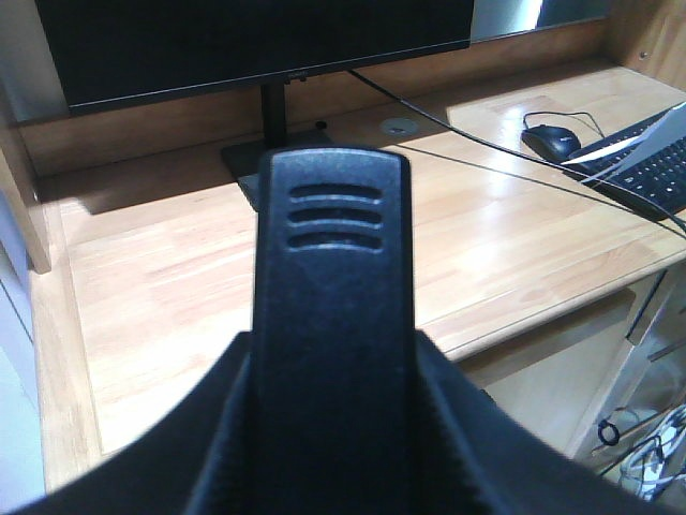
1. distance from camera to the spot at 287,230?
10.3 cm
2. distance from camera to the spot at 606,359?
79.1 cm
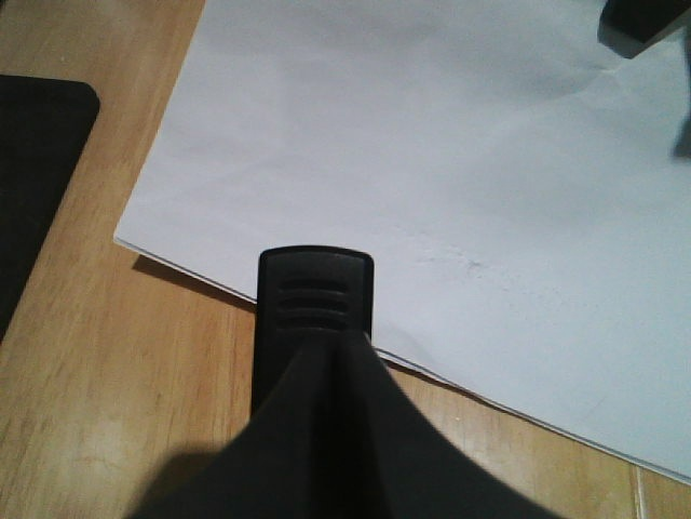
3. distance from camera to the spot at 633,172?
24.3 cm
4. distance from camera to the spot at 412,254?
23.0 cm
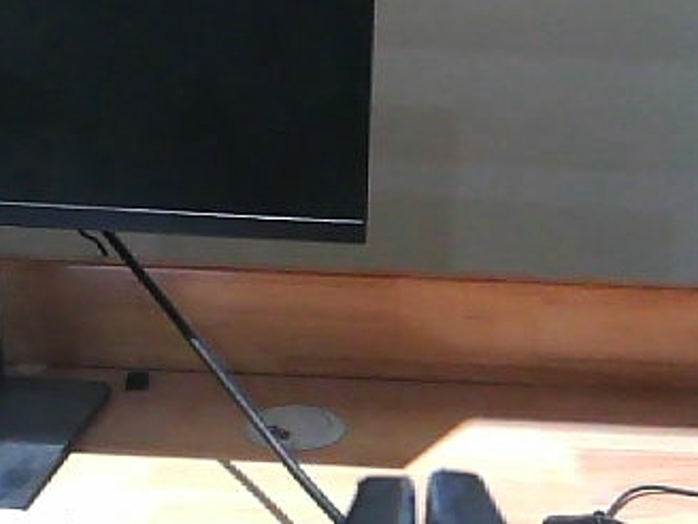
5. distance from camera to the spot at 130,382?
73.0 cm
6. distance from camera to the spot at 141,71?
56.6 cm
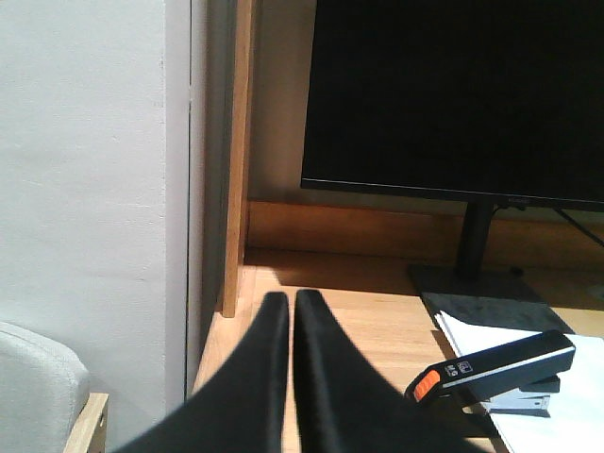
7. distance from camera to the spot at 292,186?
77.3 cm
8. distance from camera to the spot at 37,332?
56.3 cm
